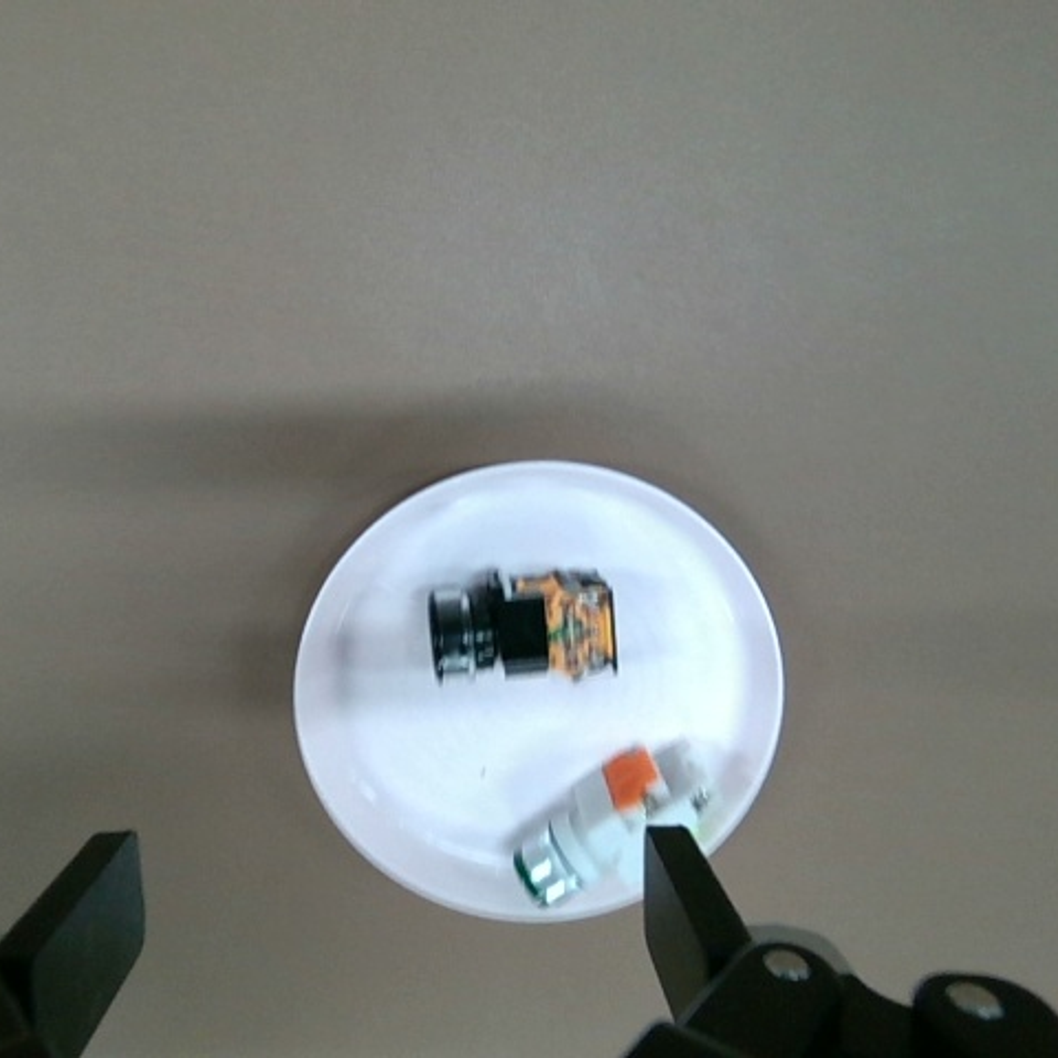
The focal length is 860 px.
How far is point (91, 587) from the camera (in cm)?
33.6
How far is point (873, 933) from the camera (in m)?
0.36
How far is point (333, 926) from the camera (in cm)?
36.7
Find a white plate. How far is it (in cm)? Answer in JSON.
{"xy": [430, 772], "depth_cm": 34.6}
